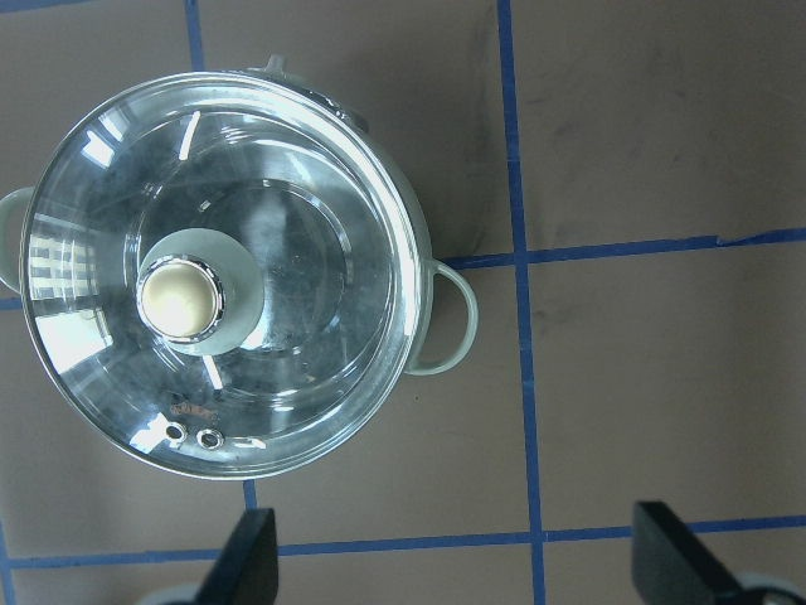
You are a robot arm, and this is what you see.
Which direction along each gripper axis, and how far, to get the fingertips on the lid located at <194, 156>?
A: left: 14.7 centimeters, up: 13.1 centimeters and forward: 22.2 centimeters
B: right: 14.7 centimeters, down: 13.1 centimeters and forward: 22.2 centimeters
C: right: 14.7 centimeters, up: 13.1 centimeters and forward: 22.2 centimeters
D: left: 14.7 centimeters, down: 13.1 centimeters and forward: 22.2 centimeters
A
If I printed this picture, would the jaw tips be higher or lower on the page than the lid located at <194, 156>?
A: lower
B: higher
A
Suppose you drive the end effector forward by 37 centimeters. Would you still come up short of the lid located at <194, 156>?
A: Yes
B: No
B
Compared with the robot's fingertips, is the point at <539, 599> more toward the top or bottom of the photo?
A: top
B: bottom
B
